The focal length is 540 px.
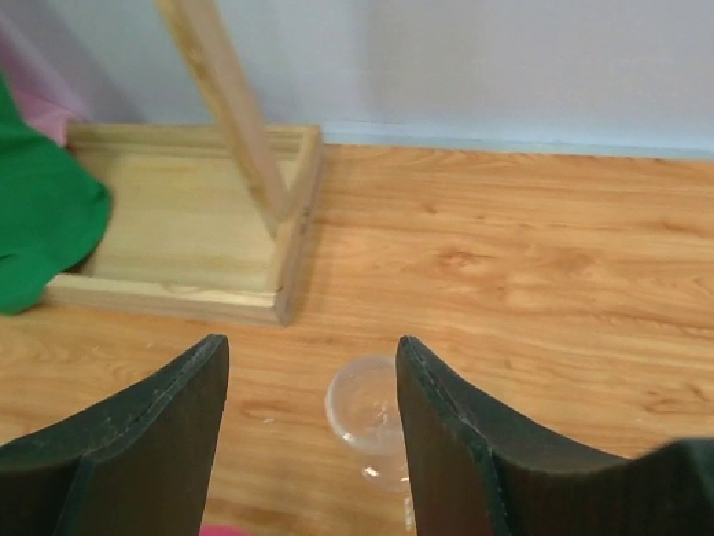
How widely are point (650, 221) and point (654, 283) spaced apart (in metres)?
0.073

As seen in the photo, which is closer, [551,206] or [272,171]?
[272,171]

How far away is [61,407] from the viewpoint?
550mm

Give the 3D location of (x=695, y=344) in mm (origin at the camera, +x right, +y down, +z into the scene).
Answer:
(311, 70, 500)

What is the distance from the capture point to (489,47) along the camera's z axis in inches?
21.67

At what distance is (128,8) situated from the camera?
586mm

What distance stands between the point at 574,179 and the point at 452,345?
0.241 metres

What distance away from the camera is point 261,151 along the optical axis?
490mm

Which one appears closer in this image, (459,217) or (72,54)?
(459,217)

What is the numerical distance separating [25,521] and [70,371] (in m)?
0.595

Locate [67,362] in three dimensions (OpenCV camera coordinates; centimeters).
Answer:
(-32.1, 10.5, 57.5)

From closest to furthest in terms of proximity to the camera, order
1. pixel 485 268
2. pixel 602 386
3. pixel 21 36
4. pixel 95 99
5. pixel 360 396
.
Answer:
pixel 360 396 → pixel 602 386 → pixel 485 268 → pixel 21 36 → pixel 95 99

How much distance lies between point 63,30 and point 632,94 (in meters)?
0.652

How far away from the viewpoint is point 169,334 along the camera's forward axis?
575mm

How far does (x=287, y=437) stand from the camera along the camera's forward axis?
505 mm

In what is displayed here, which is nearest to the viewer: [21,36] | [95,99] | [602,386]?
[602,386]

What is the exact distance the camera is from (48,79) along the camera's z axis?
71.0 cm

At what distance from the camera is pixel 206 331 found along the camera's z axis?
1.876 feet

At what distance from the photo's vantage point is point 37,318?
0.609 m

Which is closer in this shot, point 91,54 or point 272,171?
point 272,171

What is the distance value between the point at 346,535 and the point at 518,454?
43.8 centimetres

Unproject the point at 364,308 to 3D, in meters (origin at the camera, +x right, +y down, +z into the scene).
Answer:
(0.008, 0.043, 0.561)

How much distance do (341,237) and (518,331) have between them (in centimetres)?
21.7
